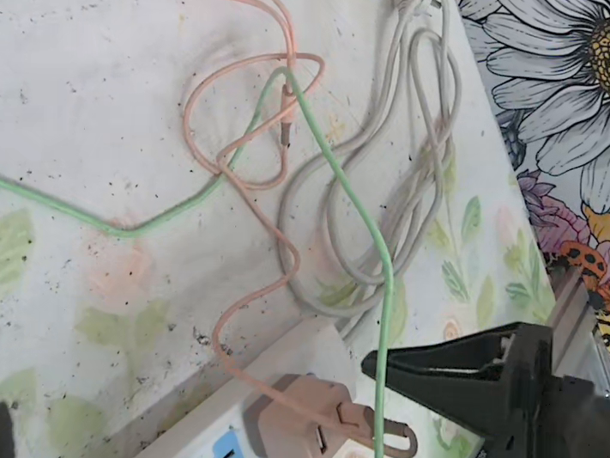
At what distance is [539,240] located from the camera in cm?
75.2

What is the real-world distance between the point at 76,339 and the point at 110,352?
20 millimetres

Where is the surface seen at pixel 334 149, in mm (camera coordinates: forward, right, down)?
(448, 22, -60)

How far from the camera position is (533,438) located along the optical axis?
266 mm

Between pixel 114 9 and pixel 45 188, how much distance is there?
10.8 centimetres

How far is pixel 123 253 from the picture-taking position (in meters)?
0.327

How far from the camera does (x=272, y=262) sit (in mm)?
400

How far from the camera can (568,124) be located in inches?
26.10

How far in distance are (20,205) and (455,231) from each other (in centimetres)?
38.9

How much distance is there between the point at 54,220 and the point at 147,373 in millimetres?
93

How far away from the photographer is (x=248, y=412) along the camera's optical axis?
1.118ft

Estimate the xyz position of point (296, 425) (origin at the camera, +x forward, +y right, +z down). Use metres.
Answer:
(0.322, -0.005, 0.091)

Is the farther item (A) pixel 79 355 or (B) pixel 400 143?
(B) pixel 400 143

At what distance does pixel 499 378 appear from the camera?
0.254 meters

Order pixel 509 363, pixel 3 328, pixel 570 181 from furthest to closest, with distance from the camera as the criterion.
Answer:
pixel 570 181
pixel 3 328
pixel 509 363

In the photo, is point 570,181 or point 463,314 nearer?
point 463,314

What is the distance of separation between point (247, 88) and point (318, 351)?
0.554ft

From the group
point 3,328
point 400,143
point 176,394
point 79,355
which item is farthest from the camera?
point 400,143

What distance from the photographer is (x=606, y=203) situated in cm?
67.6

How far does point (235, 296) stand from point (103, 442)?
0.342 ft

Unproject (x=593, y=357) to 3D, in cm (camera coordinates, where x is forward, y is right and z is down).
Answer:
(73.2, 34.2, 13.5)

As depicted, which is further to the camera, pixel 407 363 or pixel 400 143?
pixel 400 143

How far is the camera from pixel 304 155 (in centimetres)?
42.7
